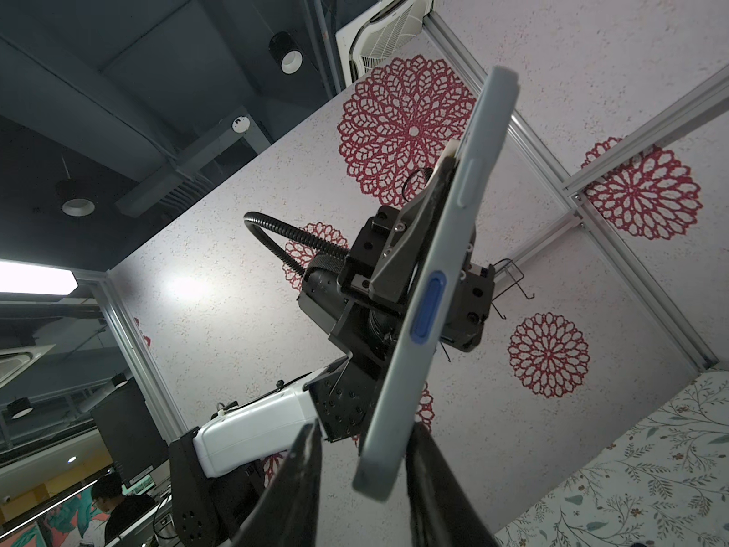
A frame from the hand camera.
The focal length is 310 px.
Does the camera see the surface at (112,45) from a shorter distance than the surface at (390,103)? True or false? False.
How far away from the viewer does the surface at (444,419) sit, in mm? Roughly 684mm from the viewpoint.
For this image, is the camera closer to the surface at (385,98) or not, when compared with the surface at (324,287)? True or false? False.
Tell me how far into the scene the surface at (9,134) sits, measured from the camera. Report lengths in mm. That's 1969mm.
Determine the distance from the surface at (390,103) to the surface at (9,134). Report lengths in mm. Roughly 2694mm in a straight line.
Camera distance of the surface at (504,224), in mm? It's roughly 712mm from the lens.
